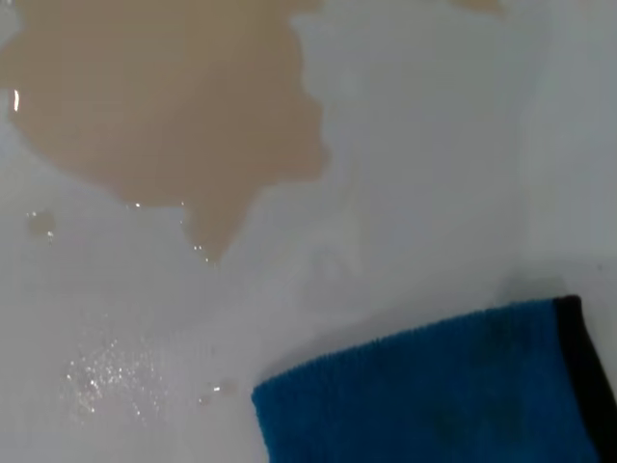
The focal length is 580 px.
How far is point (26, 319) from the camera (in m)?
0.222
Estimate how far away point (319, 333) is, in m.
0.220
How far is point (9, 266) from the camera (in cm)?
22.5
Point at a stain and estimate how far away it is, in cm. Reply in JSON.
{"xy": [164, 97], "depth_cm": 23.4}
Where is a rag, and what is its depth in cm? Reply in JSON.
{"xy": [434, 391], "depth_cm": 21.6}
